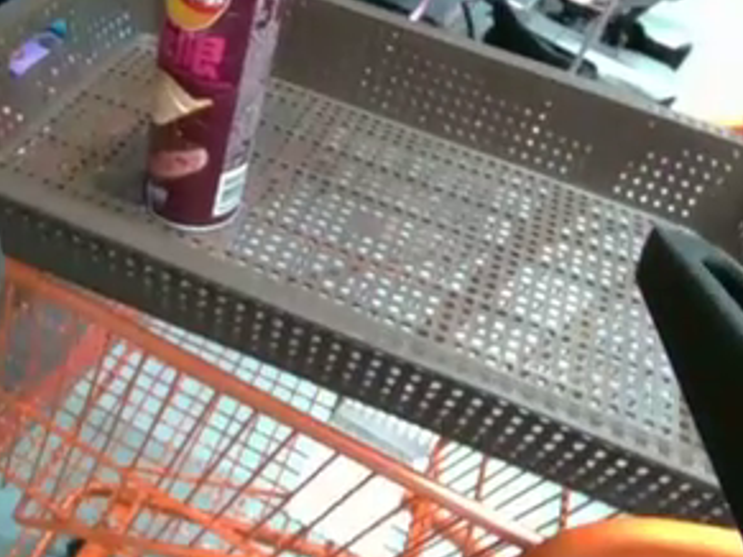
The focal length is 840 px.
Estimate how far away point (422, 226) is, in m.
0.57
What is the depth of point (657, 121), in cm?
60.0
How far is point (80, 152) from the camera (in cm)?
57.2
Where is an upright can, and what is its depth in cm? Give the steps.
Position in the image: (218, 44)
Edge pixels: (158, 38), (273, 49)
Size in the image = sqrt((273 - 158)^2 + (49 - 38)^2) = 116 px
Physical size: about 6.3 cm
Distance from the camera = focal length * physical size / size in the image = 840 * 6.3 / 116 = 45.6 cm
